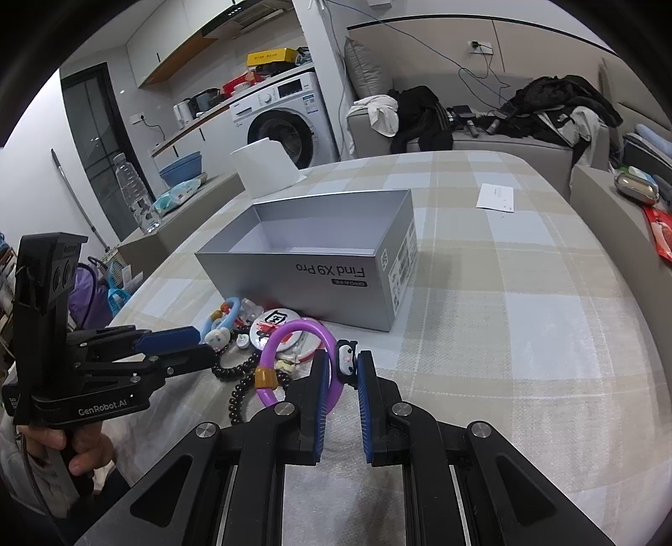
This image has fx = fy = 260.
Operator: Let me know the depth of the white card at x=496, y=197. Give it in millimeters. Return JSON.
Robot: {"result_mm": 283}
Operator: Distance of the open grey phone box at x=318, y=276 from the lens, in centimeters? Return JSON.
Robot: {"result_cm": 16.5}
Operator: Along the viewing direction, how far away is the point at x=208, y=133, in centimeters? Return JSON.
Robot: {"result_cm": 142.0}
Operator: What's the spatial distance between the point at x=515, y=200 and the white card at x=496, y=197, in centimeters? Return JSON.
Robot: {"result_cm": 2.8}
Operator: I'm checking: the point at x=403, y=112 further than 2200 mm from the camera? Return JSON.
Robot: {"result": false}
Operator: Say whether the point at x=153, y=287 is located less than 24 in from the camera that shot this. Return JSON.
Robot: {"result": true}
